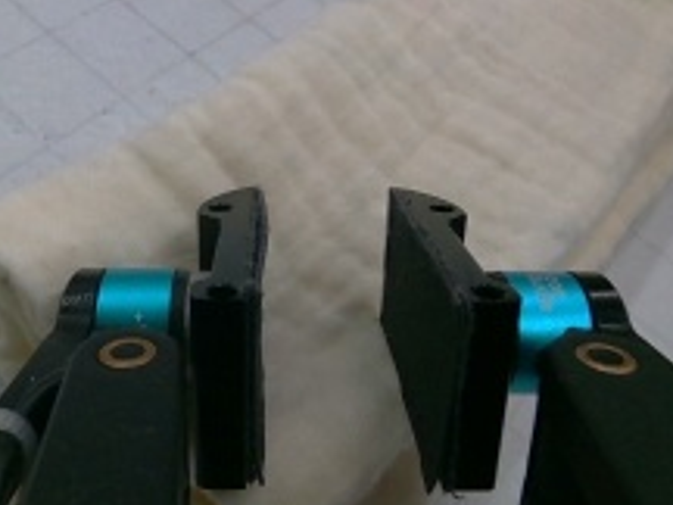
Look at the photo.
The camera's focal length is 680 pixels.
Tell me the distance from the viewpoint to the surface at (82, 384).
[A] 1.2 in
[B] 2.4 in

B

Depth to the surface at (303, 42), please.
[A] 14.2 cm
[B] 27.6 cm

A

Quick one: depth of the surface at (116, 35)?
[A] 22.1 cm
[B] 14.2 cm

B

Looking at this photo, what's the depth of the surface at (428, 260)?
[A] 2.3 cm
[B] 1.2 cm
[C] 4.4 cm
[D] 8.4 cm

D

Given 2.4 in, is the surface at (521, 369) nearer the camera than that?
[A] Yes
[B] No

B

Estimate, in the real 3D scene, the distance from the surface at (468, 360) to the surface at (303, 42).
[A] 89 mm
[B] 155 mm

A

